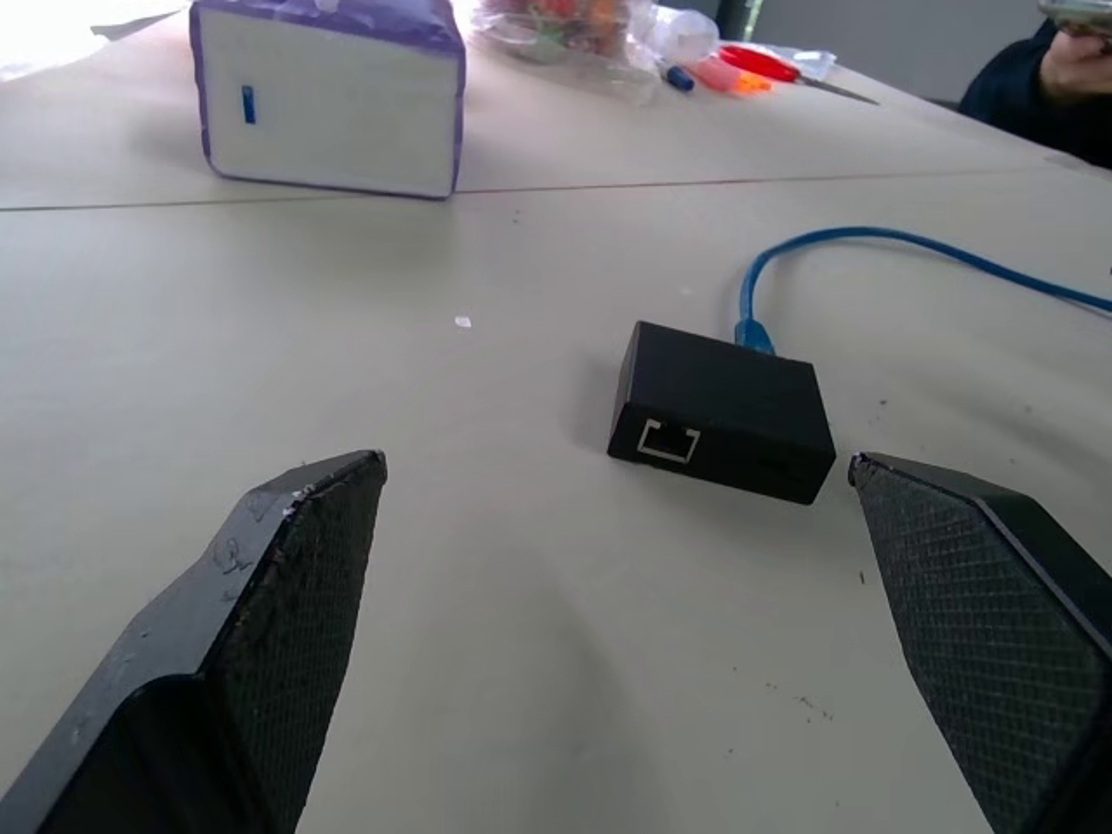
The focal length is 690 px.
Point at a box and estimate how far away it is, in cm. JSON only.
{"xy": [720, 412], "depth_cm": 17.7}
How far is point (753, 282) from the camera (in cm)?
27.0
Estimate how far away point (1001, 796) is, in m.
0.068
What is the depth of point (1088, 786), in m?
0.061
